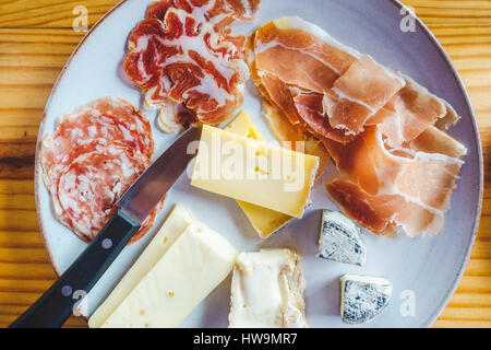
How far is the white cheese slice at (177, 281) from me, looking through this camera? Roughly is fine.

0.38m.

What's the camera's distance to the brie wedge at (267, 291)? Roughly is fine.

0.38m.

From where this photo was taken, how far away is the knife at (109, 237)? Roughly is fine.

0.37m.

Distance of the spot at (478, 85) from the lens? Roughly is fine.

0.40m.

What's the camera depth reading for the spot at (436, 230)? Roughly is fine.

0.39m.

What distance separates the spot at (338, 213) from the camera? Roughly is fine.

0.39m.

Measure how far the knife at (109, 237) and the brie wedge at (267, 291) are from each other. Roughly is fine.

0.10m.

The spot at (406, 244) — depth? Roughly is fine.

0.39m.

